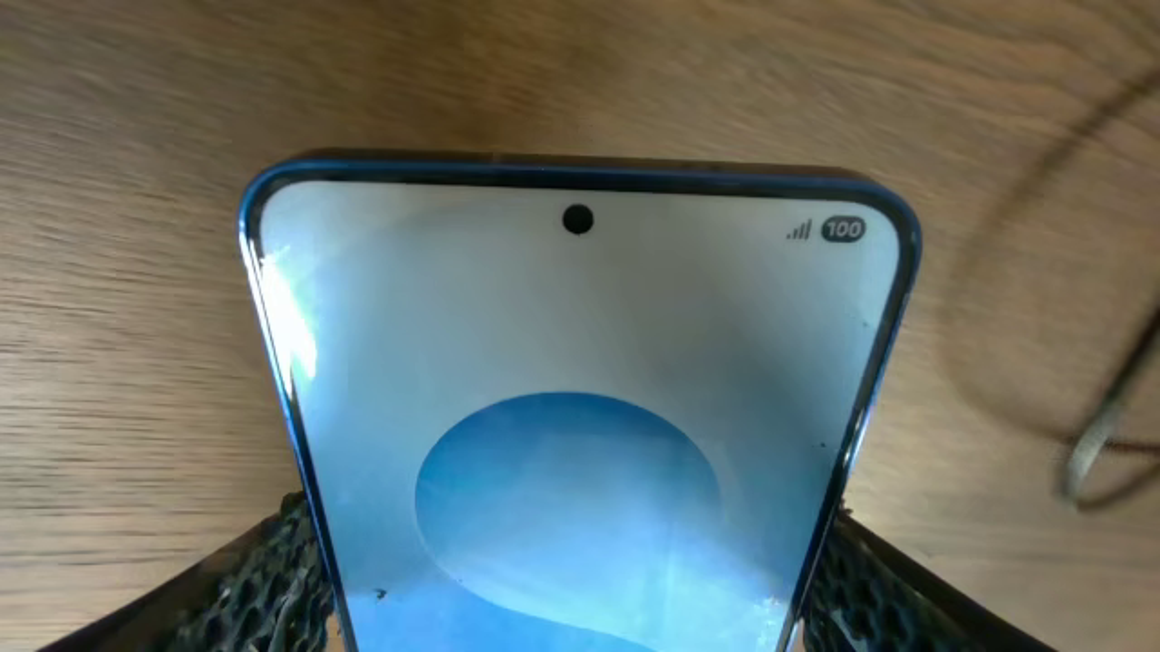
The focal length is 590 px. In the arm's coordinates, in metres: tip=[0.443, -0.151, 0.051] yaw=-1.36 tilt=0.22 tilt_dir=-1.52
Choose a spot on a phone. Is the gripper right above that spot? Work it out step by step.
Phone: pixel (577, 415)
Going straight down, the gripper lands at: (575, 535)
Gap right in the picture ≈ -0.002 m
Gap up in the picture ≈ 0.030 m
Picture right, in the arm's axes = (cos(yaw), sin(yaw)) = (cos(-1.36), sin(-1.36)) = (0.209, -0.978)
Picture up, in the arm's axes = (-sin(yaw), cos(yaw)) = (0.978, 0.209)
Move = gap right × picture right + gap up × picture up = -0.002 × (0.209, -0.978) + 0.030 × (0.978, 0.209) = (0.029, 0.008) m
New position = tip + move = (0.443, -0.151) + (0.029, 0.008) = (0.472, -0.143) m
Length of the move = √(0.029² + 0.008²) = 0.030 m
Lined up (within 0.02 m)? 0.030 ≥ 0.02, so no
